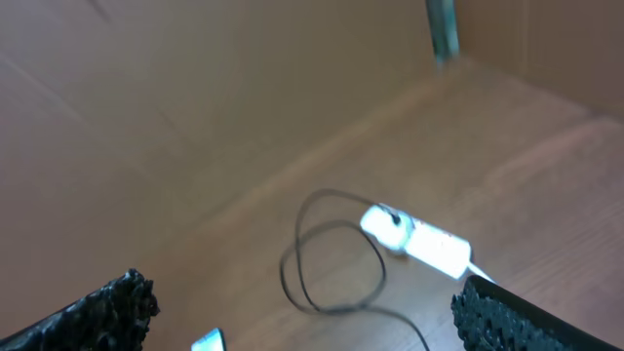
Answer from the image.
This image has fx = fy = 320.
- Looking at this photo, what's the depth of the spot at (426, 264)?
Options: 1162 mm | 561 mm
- 561 mm
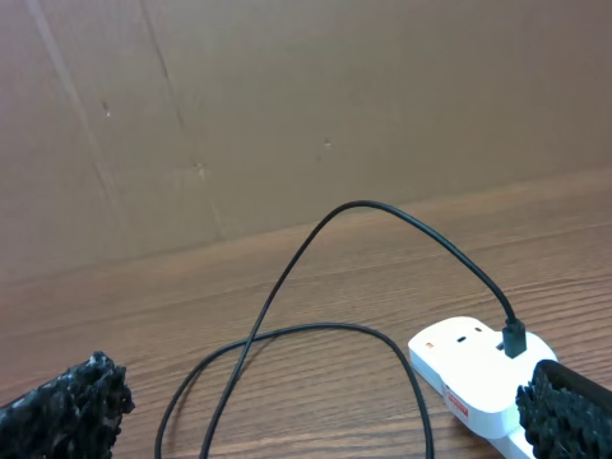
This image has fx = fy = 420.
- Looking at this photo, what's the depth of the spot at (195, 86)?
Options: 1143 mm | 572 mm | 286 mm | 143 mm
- 572 mm
